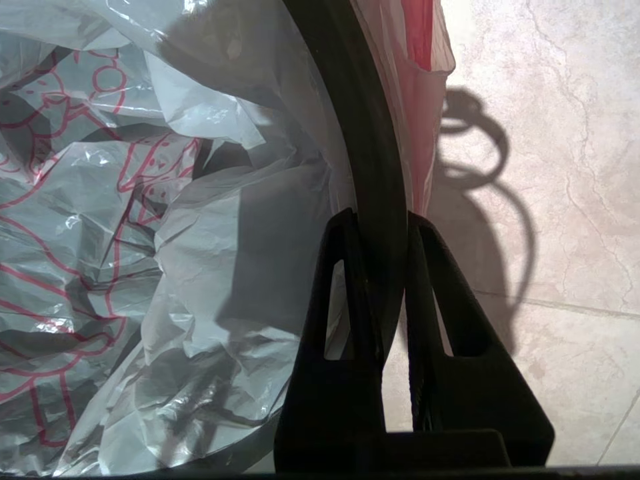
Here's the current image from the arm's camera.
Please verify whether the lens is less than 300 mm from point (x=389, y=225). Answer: yep
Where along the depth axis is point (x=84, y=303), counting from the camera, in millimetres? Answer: 226 mm
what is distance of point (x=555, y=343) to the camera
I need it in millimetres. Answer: 430 mm
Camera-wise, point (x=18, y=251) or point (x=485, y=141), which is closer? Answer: point (x=18, y=251)
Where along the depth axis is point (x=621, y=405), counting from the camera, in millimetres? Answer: 453 mm
